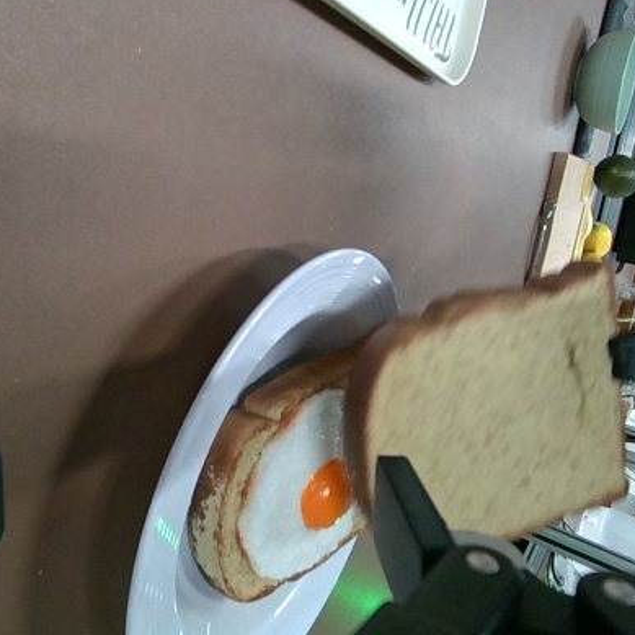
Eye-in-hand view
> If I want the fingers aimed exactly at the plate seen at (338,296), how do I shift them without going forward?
Right 2.3 inches, then up 1.2 inches
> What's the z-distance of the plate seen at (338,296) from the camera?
11.2 inches
